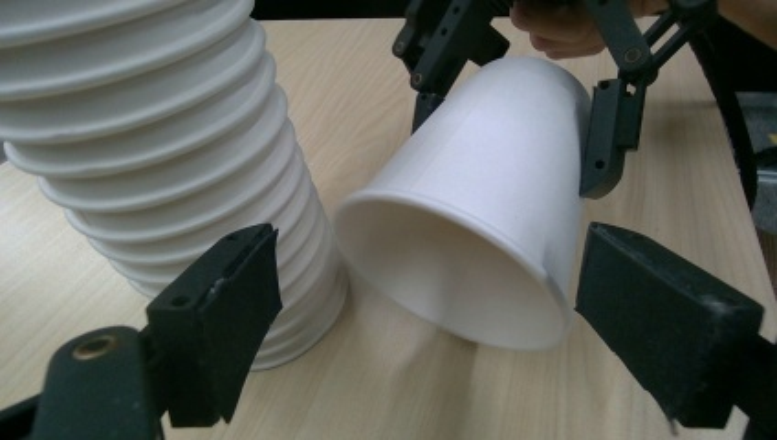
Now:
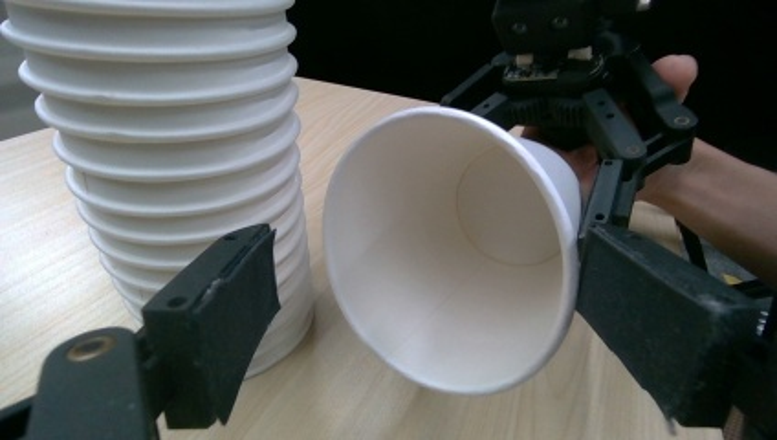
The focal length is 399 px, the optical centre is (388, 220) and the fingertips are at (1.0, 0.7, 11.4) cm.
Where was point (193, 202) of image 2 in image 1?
[195, 215]
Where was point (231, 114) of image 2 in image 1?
[208, 116]
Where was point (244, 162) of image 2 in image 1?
[236, 162]
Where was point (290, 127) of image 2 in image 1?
[276, 107]
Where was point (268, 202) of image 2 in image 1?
[272, 193]
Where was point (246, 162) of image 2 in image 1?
[238, 161]
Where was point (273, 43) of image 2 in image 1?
[229, 22]
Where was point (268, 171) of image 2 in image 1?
[264, 162]
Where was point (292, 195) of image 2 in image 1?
[296, 176]
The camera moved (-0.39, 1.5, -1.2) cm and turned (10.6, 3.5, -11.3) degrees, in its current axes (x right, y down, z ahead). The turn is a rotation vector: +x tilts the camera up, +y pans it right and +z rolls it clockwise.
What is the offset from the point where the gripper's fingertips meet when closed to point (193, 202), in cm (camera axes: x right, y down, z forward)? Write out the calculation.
Match in image 1: (195, 215)
Lens distortion: small
Without the rotation = (195, 215) rotated by (-10.6, -3.5, 11.3) degrees = (160, 248)
Shift in y = 248 - 202 = 46 px
Pixels from centre = 248 - 220 = 28 px
Depth = (focal length · move down - pixels from centre · move ahead) / shift = (399 · 1.5 - 28 · (-1.2)) / 46 = (598.5 - (-33.6)) / 46 = 632.1 / 46 = 13.7 cm
Right of the camera = (x - centre x) · depth / focal length = (193 - 388) · 13.7 / 399 = -6.7 cm
Down from the camera = (y - centre y) · depth / focal length = (202 - 220) · 13.7 / 399 = -0.6 cm
From the fingertips = (right, down, depth) - fingertips = (-6.7, -0.6, 13.7) - (1.0, 0.7, 11.4) = (-7.7, -1.3, 2.3) cm
Between the fingers? no
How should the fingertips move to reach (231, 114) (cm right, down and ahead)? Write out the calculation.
Match in image 1: (208, 116)
Lens distortion: small
Without the rotation = (208, 116) rotated by (-10.6, -3.5, 11.3) degrees = (202, 155)
Shift in y = 155 - 114 = 41 px
Pixels from centre = 155 - 220 = -65 px
Depth = (focal length · move down - pixels from centre · move ahead) / shift = (399 · 1.5 - (-65) · (-1.2)) / 41 = (598.5 - 78) / 41 = 520.5 / 41 = 12.7 cm
Right of the camera = (x - centre x) · depth / focal length = (231 - 388) · 12.7 / 399 = -5.0 cm
Down from the camera = (y - centre y) · depth / focal length = (114 - 220) · 12.7 / 399 = -3.4 cm
From the fingertips = (right, down, depth) - fingertips = (-5.0, -3.4, 12.7) - (1.0, 0.7, 11.4) = (-6.0, -4.1, 1.3) cm
Between the fingers? no
